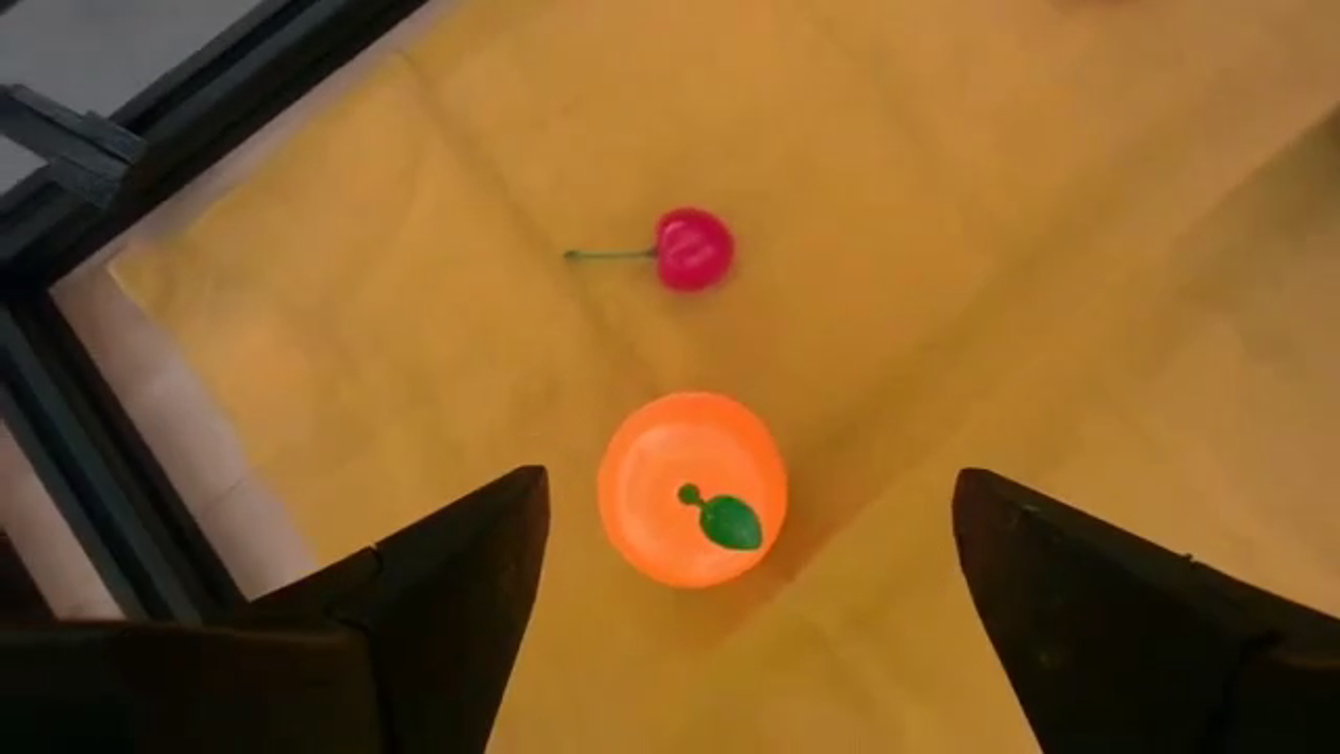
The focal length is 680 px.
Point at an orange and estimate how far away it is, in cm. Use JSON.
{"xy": [691, 468], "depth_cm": 17.5}
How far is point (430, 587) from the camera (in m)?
0.067
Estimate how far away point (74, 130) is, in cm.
21.2
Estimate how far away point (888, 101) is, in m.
0.229
